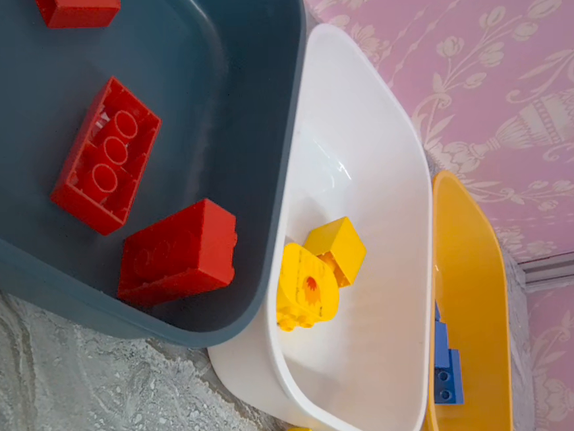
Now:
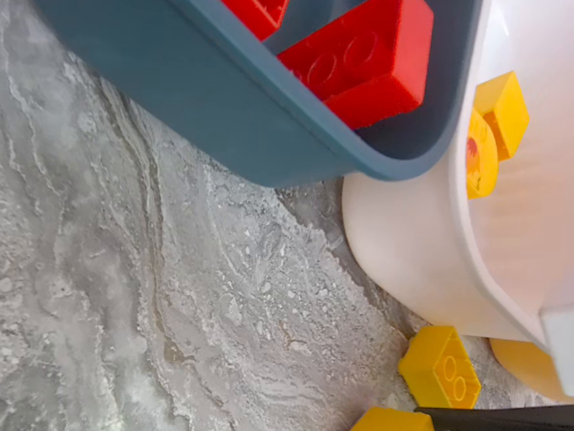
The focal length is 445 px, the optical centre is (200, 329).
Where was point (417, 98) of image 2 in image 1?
[225, 280]
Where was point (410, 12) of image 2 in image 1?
[211, 223]
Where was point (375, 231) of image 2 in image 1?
[228, 363]
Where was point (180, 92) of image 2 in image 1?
[31, 292]
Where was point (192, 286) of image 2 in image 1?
[64, 429]
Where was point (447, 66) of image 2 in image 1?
[258, 246]
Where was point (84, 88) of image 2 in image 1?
out of view
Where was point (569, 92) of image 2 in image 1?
[398, 225]
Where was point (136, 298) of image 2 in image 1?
out of view
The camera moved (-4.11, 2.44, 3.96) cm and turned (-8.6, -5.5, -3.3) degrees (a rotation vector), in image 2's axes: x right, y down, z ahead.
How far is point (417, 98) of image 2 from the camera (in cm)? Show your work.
Match in image 1: (225, 280)
Lens distortion: small, but non-square pixels can throw off triangulation
Depth ≈ 14.6 cm
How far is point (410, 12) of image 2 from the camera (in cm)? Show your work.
Match in image 1: (211, 223)
Lens distortion: small, but non-square pixels can throw off triangulation
Depth ≈ 14.2 cm
